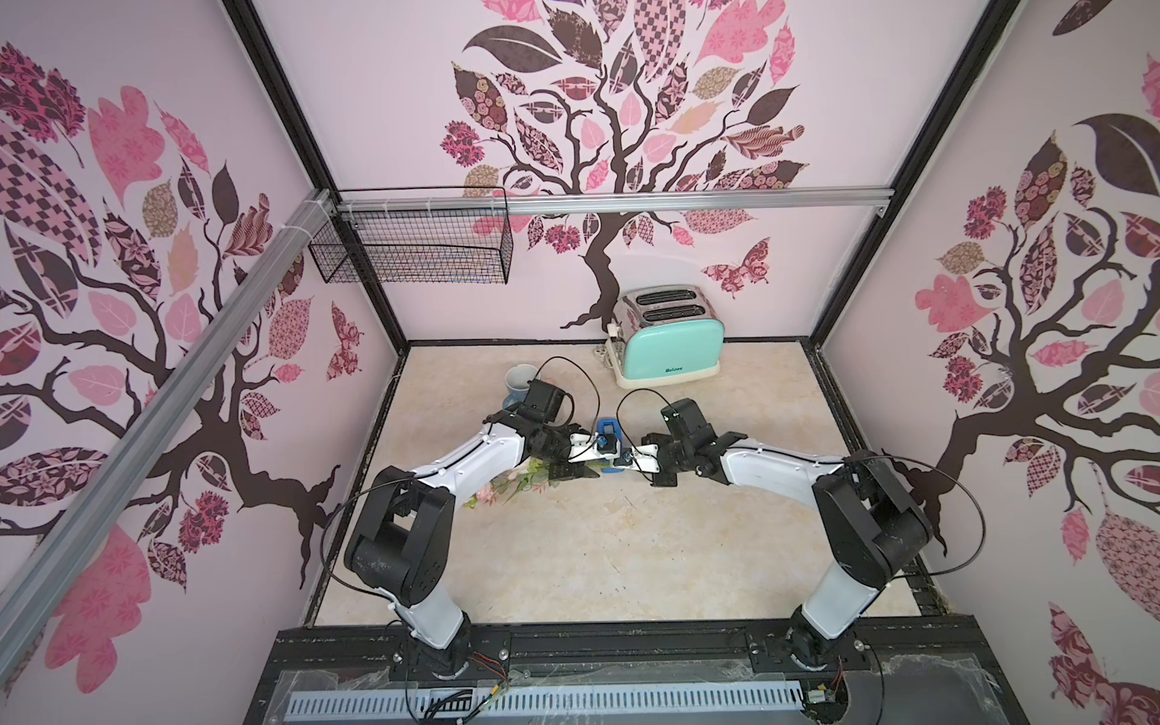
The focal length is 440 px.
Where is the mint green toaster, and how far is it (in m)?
(672, 335), 1.010 m
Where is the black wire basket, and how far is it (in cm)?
(347, 247), 98.0 cm
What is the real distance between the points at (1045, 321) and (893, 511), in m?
0.435
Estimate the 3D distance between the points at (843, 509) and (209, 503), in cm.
85.9
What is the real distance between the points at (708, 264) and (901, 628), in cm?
84.8
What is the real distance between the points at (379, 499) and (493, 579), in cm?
45.0
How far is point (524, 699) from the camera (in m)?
0.717
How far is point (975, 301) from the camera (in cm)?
77.1
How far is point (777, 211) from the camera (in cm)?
99.7
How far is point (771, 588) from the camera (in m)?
0.825
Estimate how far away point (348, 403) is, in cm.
101.9
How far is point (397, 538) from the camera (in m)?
0.483
